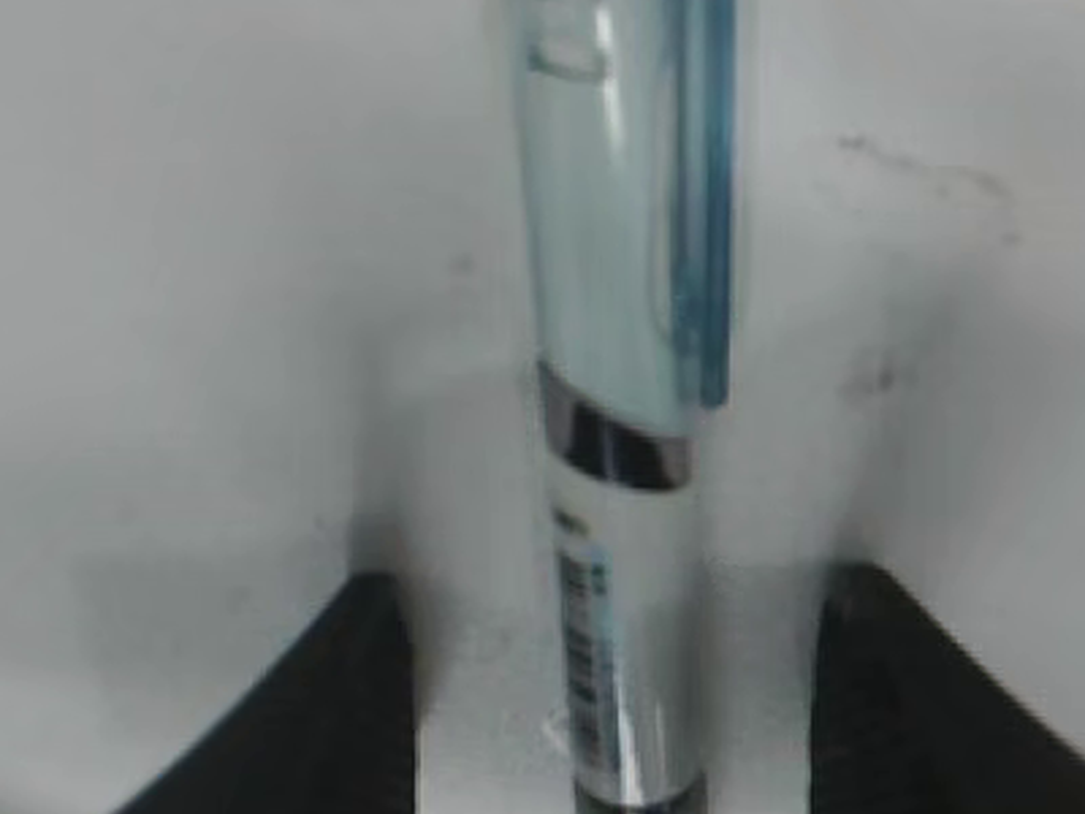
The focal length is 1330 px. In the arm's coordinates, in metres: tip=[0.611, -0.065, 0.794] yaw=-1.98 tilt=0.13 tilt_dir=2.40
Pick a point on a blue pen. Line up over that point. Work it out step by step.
Blue pen: at (619, 468)
Going straight down, the gripper lands at: (605, 609)
Gap right in the image: about 0.001 m
Gap up in the image: about 0.023 m
Image right, in the arm's axes = (cos(yaw), sin(yaw)) = (cos(-1.98), sin(-1.98)) = (-0.398, -0.917)
Image up, in the arm's axes = (-sin(yaw), cos(yaw)) = (0.917, -0.398)
Move = gap right * image right + gap up * image up = 0.001 * (-0.398, -0.917) + 0.023 * (0.917, -0.398) = (0.021, -0.010) m
New position = tip + move = (0.611, -0.065) + (0.021, -0.010) = (0.632, -0.075) m
Distance to move = sqrt(0.021^2 + (-0.010)^2) = 0.023 m
Lined up before moving (within 0.02 m)? 0.023 >= 0.02, so no
